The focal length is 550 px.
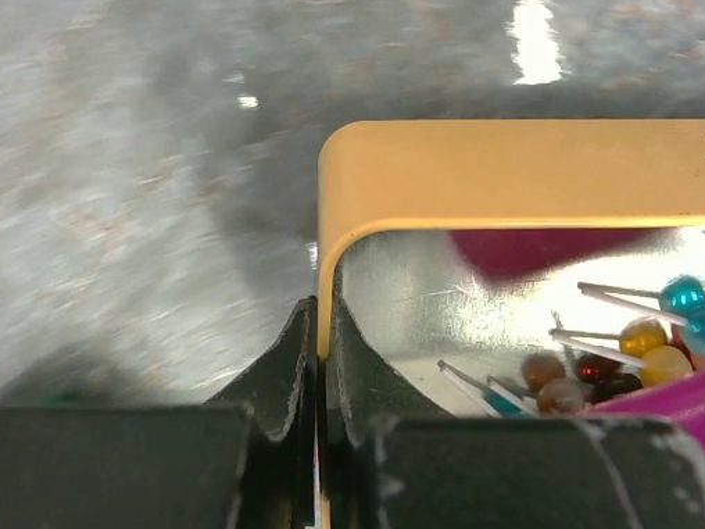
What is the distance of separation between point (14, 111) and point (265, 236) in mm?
81

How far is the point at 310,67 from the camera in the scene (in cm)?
14.9

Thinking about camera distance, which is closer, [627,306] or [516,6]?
[516,6]

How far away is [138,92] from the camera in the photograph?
0.491 ft

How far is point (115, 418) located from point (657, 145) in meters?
0.14

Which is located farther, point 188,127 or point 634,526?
point 188,127

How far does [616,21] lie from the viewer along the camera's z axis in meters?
0.15

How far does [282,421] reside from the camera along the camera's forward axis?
7.1 cm

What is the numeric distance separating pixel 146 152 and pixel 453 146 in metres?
0.09

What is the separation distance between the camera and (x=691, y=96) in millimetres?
159

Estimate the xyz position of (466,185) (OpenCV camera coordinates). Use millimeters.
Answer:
(24, -16, 113)

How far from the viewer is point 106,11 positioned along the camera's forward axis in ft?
0.46

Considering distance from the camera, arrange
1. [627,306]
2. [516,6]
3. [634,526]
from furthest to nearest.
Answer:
[627,306] → [516,6] → [634,526]

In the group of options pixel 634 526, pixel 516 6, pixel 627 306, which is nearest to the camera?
pixel 634 526

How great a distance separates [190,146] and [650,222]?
120 millimetres

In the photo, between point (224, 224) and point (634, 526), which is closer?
point (634, 526)

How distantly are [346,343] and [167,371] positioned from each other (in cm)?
11.0

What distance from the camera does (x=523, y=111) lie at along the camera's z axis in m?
0.16

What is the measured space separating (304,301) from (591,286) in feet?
0.29

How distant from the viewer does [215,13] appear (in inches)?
5.58

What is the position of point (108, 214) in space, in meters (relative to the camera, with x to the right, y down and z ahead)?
(-0.076, -0.016, 0.166)

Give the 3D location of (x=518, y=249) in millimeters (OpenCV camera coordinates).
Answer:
(49, -5, 162)

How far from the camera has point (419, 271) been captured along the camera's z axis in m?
0.16
